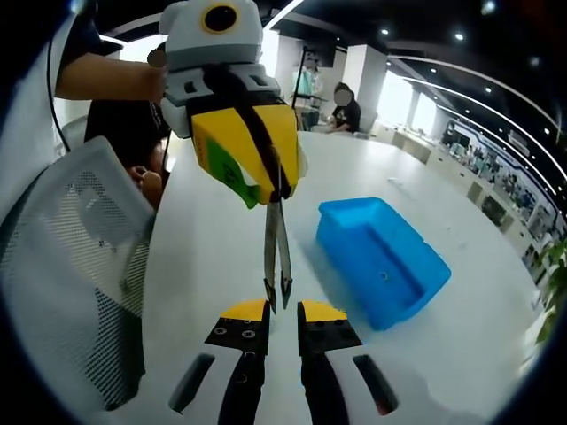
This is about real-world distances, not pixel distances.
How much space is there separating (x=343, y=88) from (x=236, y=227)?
2284 millimetres

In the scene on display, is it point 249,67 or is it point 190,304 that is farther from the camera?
point 190,304

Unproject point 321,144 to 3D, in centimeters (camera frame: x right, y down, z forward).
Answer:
(13.6, -26.9, 65.2)

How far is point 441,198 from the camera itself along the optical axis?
483 mm

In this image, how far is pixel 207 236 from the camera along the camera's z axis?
0.762 ft

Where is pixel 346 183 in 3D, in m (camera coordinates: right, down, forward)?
(0.145, -0.078, 0.416)

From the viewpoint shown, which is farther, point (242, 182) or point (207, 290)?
point (207, 290)

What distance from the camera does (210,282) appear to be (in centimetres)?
18.1

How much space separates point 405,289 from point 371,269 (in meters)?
0.095

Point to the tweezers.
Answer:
(271, 239)

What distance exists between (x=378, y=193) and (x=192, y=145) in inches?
21.36

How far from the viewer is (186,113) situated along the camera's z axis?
0.074m

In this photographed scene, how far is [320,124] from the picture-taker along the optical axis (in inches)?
100.95

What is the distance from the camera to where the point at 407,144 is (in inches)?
95.52

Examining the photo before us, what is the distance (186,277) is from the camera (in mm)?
179

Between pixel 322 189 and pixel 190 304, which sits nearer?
pixel 190 304

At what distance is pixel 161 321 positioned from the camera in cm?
13.2

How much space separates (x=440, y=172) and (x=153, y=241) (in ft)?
9.447
